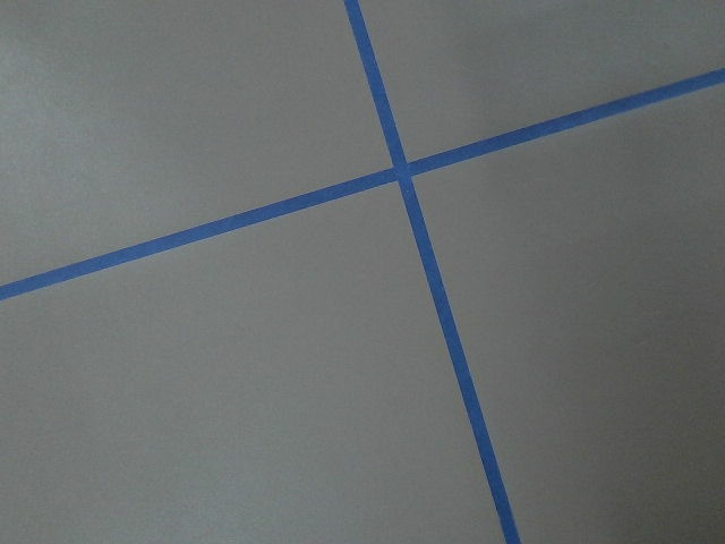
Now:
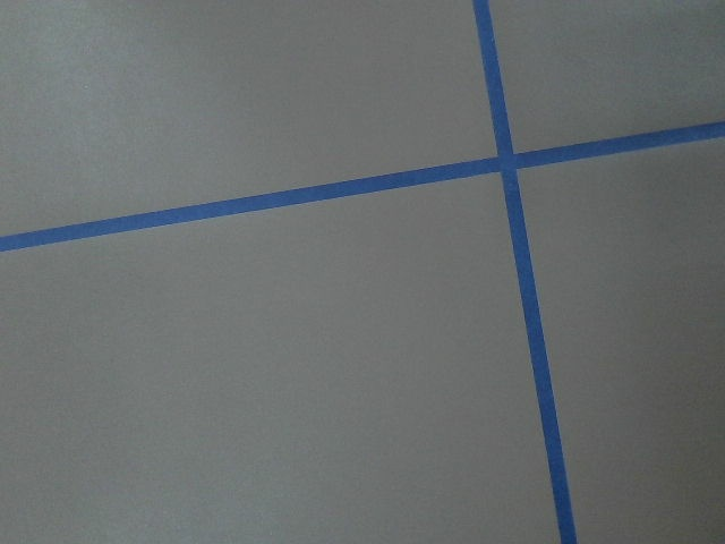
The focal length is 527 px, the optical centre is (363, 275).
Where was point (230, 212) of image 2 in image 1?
[159, 249]
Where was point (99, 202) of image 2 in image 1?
[39, 256]
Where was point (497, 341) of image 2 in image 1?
[415, 333]
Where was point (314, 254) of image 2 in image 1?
[240, 277]
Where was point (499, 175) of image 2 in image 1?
[396, 183]
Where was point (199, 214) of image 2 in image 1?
[132, 255]
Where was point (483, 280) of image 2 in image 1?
[394, 280]
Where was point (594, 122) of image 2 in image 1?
[474, 125]
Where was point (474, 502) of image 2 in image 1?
[413, 479]
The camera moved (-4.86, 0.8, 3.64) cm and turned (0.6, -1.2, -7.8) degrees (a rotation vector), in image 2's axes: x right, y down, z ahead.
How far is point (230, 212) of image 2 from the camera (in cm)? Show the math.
In image 1: (159, 249)
Lens distortion: small
Corrected for the turn = (159, 249) rotated by (-0.6, 1.2, 7.8) degrees = (177, 228)
Shift in x = 177 - 230 = -53 px
Pixels from centre = 177 - 363 = -186 px
Depth = (focal length * move right - pixels from centre * move ahead) / shift = (527 * (-4.86) - (-186) * 3.64) / (-53) = (-2561.22 - (-677.04)) / (-53) = -1884.18 / (-53) = 35.6 cm
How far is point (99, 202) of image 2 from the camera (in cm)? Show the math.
In image 1: (39, 256)
Lens distortion: small
Corrected for the turn = (39, 256) rotated by (-0.6, 1.2, 7.8) degrees = (59, 219)
Shift in x = 59 - 99 = -40 px
Pixels from centre = 59 - 363 = -304 px
Depth = (focal length * move right - pixels from centre * move ahead) / shift = (527 * (-4.86) - (-304) * 3.64) / (-40) = (-2561.22 - (-1106.56)) / (-40) = -1454.66 / (-40) = 36.4 cm
